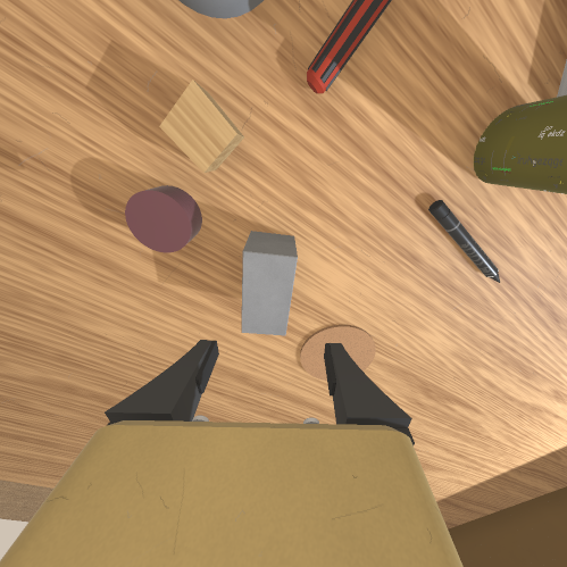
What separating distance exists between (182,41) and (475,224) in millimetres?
273

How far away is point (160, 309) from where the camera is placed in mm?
257

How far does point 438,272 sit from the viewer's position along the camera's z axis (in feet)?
0.775

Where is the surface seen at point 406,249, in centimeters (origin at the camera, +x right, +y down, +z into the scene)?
(12.3, -3.2, 22.4)

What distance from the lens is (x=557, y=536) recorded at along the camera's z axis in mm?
502

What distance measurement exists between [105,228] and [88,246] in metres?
0.027

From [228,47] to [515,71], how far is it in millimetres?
200

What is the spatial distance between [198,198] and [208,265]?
0.062 meters

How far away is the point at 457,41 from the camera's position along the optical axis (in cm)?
15.6

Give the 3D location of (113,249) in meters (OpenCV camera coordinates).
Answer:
(-0.159, -0.030, 0.225)

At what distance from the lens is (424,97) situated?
0.169 meters

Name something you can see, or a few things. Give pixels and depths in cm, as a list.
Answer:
- cap (164, 218): 18.1 cm
- can (551, 146): 12.7 cm
- cube (201, 128): 15.1 cm
- marker (464, 239): 20.7 cm
- coaster (336, 333): 27.0 cm
- block (267, 282): 18.1 cm

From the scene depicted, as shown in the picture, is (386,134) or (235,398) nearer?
(386,134)

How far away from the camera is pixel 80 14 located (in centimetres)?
15.4

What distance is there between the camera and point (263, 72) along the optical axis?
0.165 metres

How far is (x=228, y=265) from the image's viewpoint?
232 millimetres
